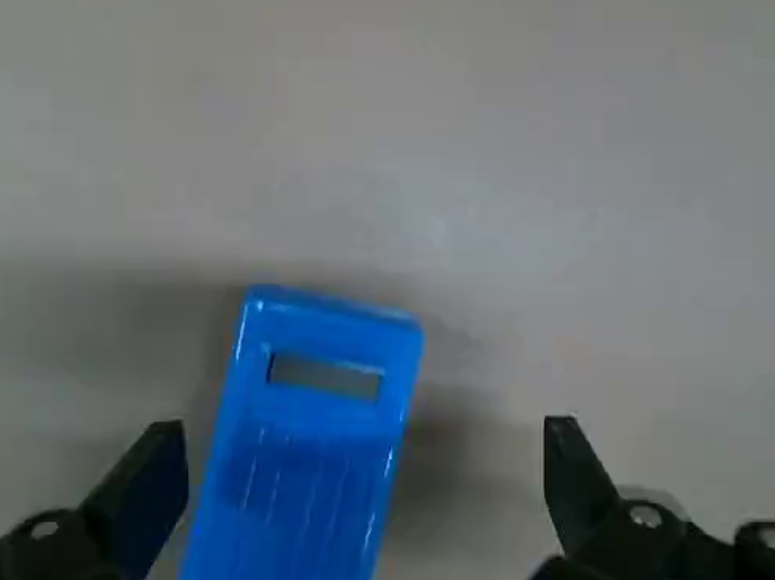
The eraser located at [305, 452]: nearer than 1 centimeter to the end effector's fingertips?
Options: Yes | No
No
